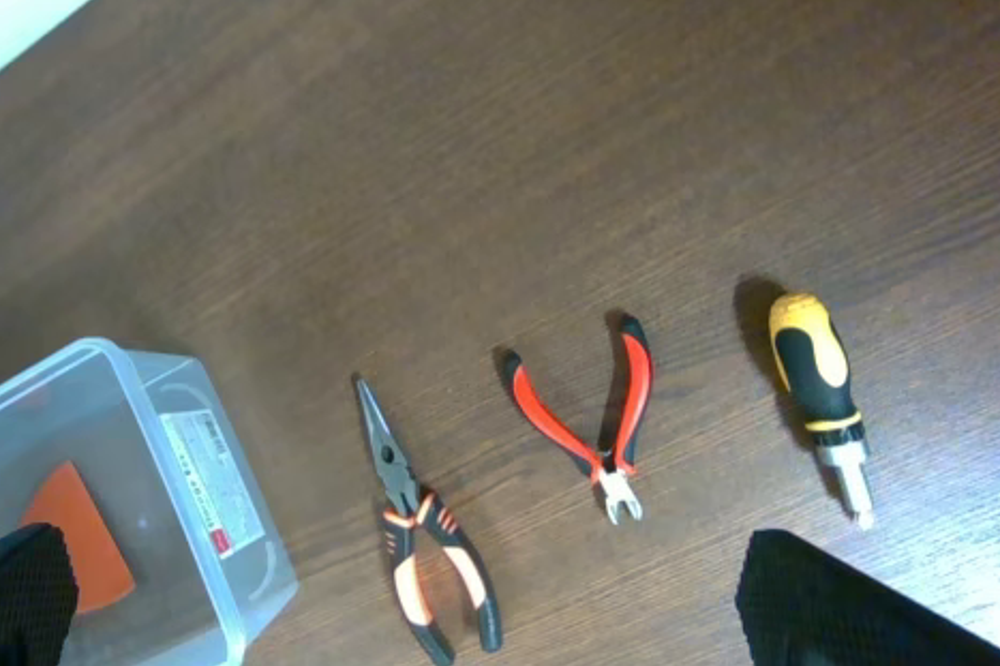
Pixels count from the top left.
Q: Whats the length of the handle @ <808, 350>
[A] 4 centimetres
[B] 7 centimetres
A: B
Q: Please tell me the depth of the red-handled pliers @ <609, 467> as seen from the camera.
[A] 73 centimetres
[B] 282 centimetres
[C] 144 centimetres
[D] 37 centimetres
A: D
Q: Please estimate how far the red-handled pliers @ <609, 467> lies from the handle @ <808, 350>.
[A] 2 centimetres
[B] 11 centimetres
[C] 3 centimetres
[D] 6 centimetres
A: B
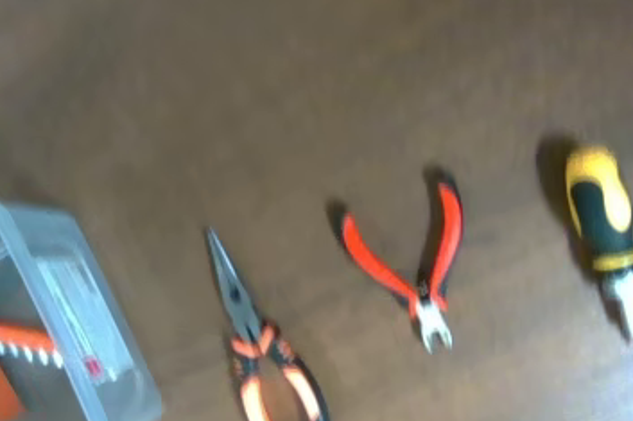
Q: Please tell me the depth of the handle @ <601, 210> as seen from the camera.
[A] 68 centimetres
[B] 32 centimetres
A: B
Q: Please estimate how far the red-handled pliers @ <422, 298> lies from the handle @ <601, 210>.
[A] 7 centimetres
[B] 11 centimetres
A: B
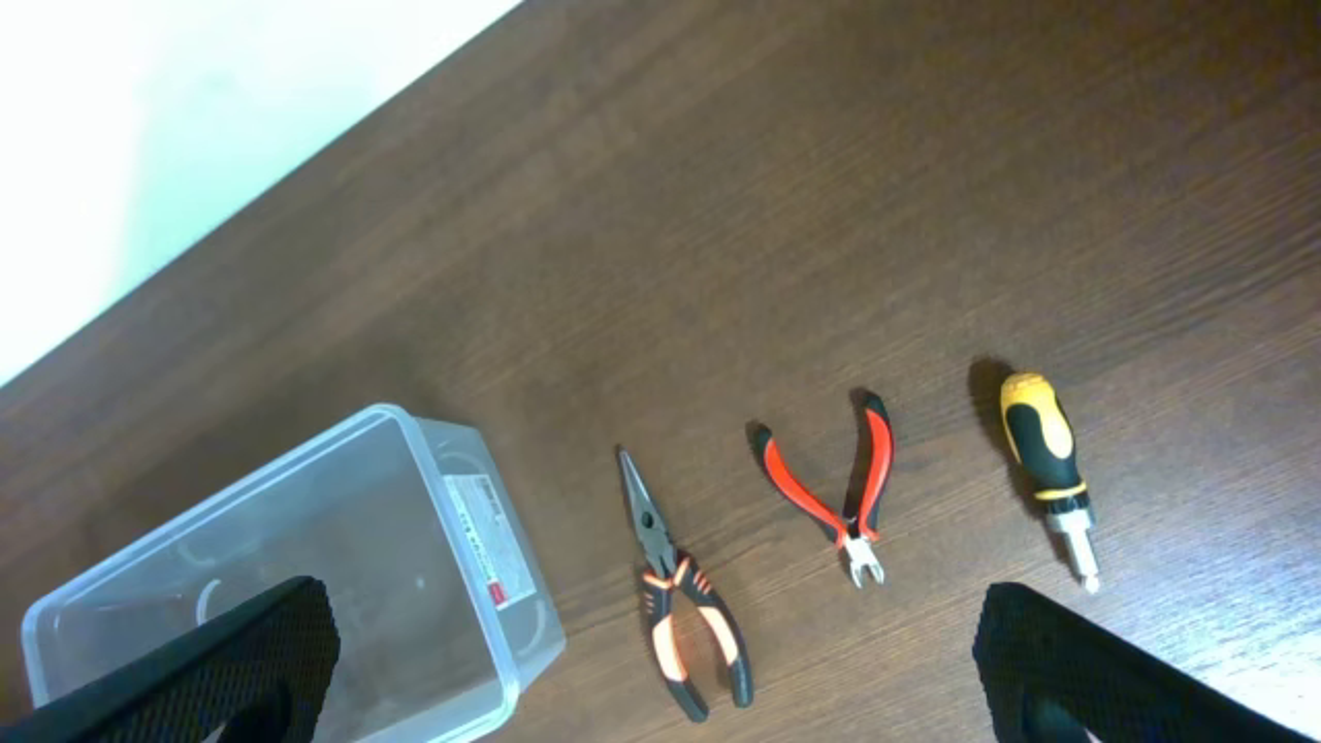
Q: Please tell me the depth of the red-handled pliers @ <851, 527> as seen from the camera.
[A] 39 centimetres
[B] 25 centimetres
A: A
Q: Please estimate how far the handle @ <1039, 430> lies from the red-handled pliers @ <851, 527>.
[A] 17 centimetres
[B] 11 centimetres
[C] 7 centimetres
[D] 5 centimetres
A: B
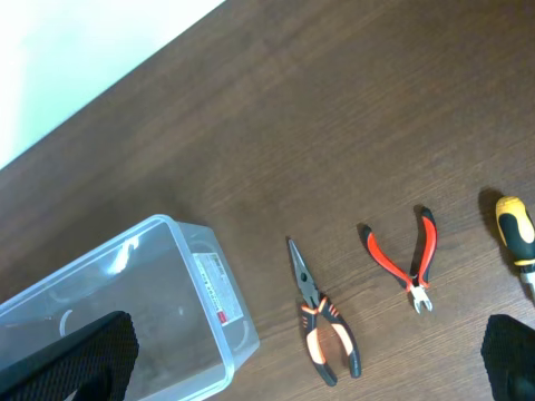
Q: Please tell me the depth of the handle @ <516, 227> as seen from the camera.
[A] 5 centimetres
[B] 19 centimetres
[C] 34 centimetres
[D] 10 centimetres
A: C
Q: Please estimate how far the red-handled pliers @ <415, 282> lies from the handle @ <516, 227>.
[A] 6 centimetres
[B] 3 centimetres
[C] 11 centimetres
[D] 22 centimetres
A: C
